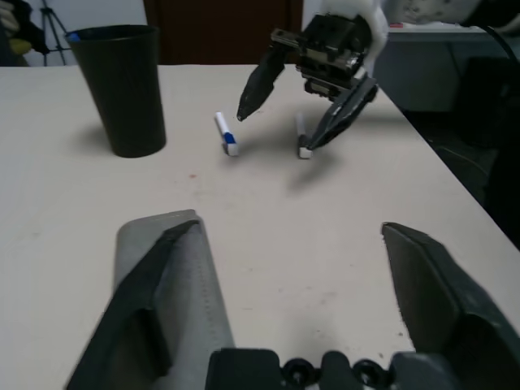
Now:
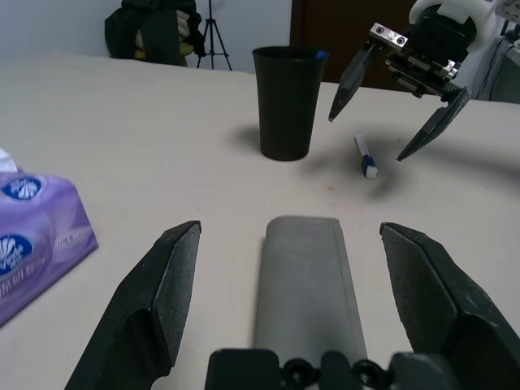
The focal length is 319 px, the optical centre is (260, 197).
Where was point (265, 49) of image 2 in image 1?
[84, 31]
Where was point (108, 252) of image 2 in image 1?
out of view
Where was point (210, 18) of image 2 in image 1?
[46, 7]
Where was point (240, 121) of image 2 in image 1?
[83, 120]
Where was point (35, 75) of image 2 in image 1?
out of view
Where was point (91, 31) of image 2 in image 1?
out of view
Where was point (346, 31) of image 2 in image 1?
[203, 13]
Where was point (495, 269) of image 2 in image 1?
[354, 220]
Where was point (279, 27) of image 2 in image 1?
[132, 13]
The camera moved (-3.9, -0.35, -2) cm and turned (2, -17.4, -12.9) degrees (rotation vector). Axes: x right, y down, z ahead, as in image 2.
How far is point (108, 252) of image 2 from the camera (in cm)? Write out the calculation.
Match in image 1: out of view, so can't triangulate
Estimated depth ≈ 25.0 cm
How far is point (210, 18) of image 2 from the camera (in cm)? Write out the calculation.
Match in image 1: (46, 7)
Lens distortion: small
Without the rotation = (46, 7) rotated by (-2, 17.4, 12.9) degrees = (206, 16)
Parallax in x = 206 - 210 = -4 px, too small to triangulate
Estimated depth ≈ 214.3 cm
